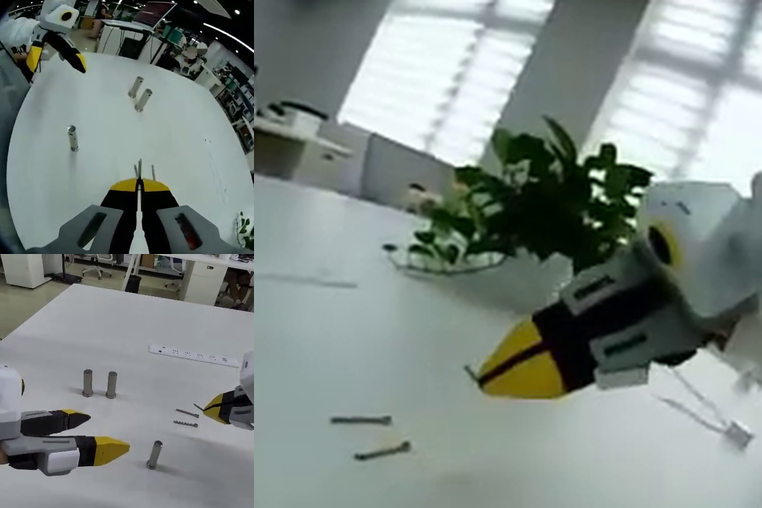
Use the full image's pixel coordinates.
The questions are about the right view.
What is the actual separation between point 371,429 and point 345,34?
4755 mm

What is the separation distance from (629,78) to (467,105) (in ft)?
3.78

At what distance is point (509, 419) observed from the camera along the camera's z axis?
474mm

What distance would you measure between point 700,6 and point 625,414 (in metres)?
2.77

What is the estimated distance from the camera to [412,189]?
5.882 ft

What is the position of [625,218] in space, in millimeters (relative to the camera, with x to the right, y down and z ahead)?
(219, -68, 938)

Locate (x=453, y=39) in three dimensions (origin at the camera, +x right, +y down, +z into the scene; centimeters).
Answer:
(-35.7, -162.5, 362.2)

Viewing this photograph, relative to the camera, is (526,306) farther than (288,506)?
Yes

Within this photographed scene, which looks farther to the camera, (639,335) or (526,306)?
(526,306)

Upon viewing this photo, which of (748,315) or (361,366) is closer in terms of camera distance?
(748,315)

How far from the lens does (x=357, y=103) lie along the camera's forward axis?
405.6cm

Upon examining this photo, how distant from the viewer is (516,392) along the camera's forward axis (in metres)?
0.29

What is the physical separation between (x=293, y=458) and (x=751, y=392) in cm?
156.1

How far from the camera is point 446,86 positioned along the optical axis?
356.3 centimetres

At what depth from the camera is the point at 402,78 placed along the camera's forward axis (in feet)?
12.57

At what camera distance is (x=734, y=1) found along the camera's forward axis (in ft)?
8.25

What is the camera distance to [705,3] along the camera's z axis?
2.60m
